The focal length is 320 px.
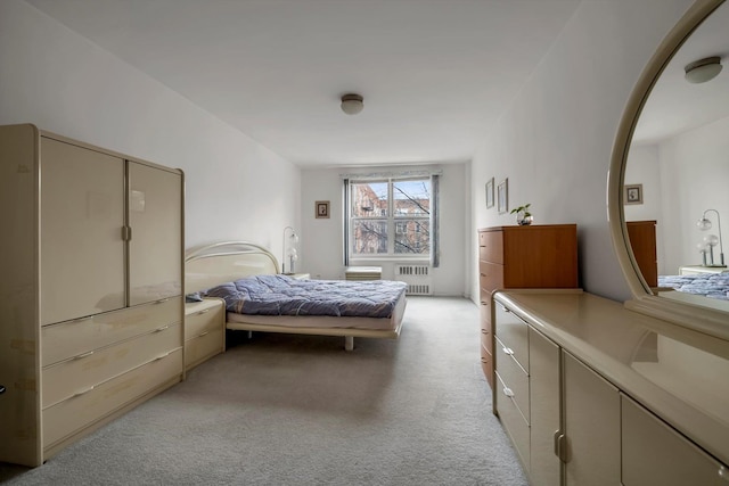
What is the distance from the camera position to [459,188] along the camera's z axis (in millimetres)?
6074

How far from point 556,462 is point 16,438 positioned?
239cm

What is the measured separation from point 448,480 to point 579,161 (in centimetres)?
191

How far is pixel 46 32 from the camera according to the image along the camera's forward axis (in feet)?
6.73

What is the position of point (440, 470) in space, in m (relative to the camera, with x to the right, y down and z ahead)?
(0.35, 1.07, 1.48)

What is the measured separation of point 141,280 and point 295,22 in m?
2.03

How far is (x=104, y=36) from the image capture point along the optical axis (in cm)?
227

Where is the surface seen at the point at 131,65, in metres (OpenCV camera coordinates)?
(-1.95, -1.49, 2.64)

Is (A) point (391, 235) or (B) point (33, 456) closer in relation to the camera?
(B) point (33, 456)

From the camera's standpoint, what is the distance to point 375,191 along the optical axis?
21.2ft

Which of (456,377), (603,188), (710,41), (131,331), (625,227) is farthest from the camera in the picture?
(456,377)

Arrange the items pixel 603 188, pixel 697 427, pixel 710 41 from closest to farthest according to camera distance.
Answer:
pixel 697 427 → pixel 710 41 → pixel 603 188

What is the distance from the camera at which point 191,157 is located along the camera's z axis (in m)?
3.40

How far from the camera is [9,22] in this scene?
1.87 m

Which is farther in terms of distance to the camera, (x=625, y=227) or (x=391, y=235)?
(x=391, y=235)

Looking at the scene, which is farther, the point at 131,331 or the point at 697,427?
the point at 131,331

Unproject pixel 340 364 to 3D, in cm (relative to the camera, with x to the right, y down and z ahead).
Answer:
(-21, 106, 275)

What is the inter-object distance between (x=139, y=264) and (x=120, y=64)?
172cm

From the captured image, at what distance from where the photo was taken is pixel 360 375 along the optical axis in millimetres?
2539

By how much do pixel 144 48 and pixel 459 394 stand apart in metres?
3.47

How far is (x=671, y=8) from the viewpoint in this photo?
1.23 m

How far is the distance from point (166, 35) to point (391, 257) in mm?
4910

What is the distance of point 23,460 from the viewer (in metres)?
1.53
